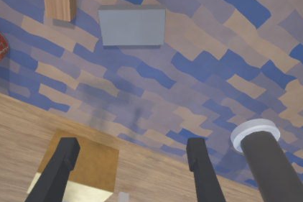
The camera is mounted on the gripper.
The block @ (132, 24) - right of the hand or not? -> No.
If the gripper moves 30 centimetres in the direction it points, is it still short of the block @ (132, 24), or not? -> No.
